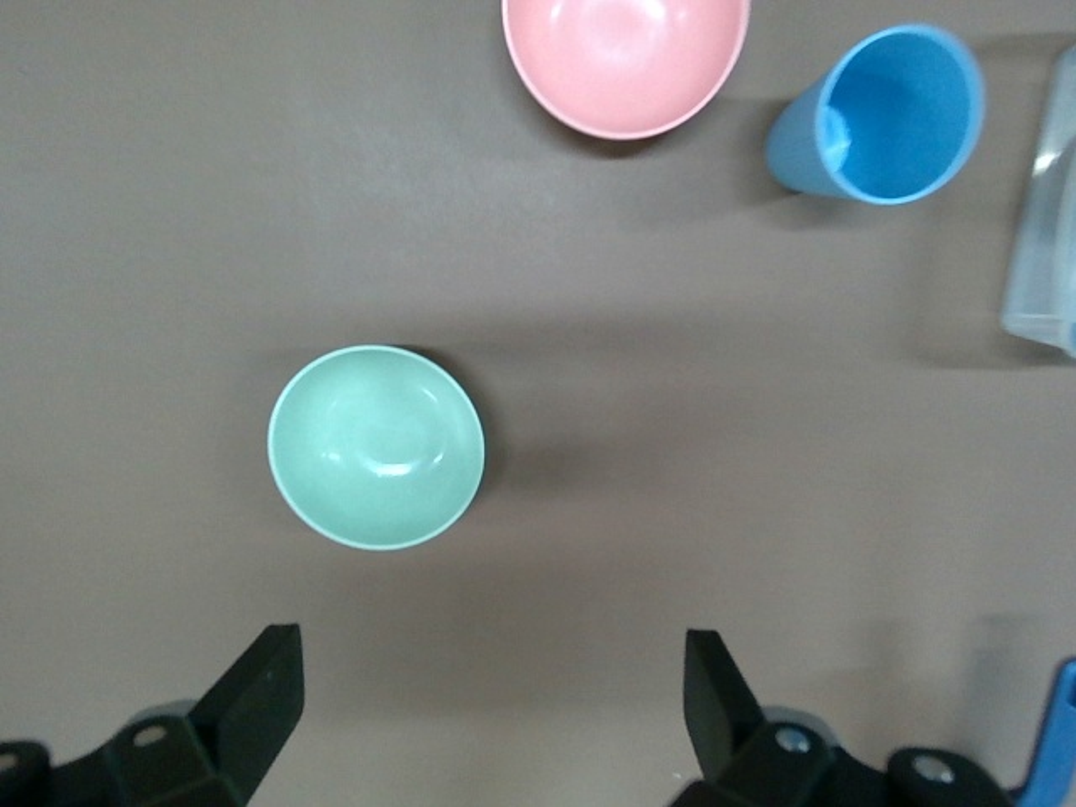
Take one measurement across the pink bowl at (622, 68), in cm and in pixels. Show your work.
Real size ≈ 12.0 cm
Opposite edges: (518, 69), (730, 69)
Size in the image = 730 − 518 = 212 px
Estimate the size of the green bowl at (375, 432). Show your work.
Real size ≈ 13.8 cm
Opposite edges: (268, 447), (483, 447)
Size in the image = 483 − 268 = 215 px
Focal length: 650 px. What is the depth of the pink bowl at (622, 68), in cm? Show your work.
Depth = focal length × real size ÷ size in the image = 650 × 12.0 ÷ 212 = 36.8 cm
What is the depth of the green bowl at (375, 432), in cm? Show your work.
Depth = focal length × real size ÷ size in the image = 650 × 13.8 ÷ 215 = 41.7 cm
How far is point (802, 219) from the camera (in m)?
0.44
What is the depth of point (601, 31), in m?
0.39
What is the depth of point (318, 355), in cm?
44.6
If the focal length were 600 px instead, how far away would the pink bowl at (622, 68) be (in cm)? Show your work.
Depth = focal length × real size ÷ size in the image = 600 × 12.0 ÷ 212 = 34.0 cm
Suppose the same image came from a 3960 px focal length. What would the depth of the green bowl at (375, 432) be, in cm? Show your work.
Depth = focal length × real size ÷ size in the image = 3960 × 13.8 ÷ 215 = 254.2 cm
